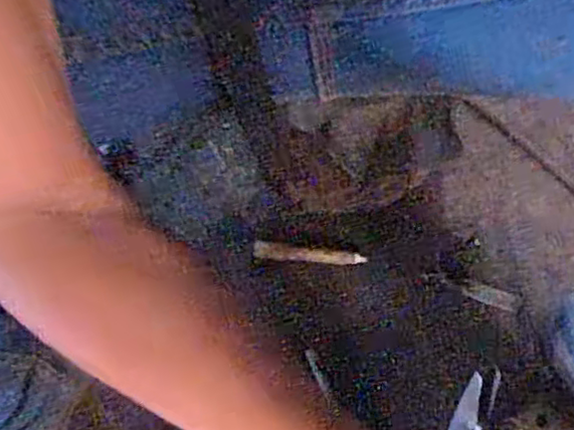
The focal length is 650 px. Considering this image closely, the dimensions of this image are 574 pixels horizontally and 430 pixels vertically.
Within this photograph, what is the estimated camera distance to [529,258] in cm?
69.8

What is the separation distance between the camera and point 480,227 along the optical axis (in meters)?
0.707

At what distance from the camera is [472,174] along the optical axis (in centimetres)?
72.5

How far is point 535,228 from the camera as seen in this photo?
71.0cm

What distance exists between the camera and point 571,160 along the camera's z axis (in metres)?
0.733

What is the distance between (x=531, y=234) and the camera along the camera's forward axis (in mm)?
708

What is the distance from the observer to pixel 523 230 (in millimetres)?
710

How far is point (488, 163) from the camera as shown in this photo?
0.732 metres

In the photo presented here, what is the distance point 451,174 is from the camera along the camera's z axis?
724 millimetres
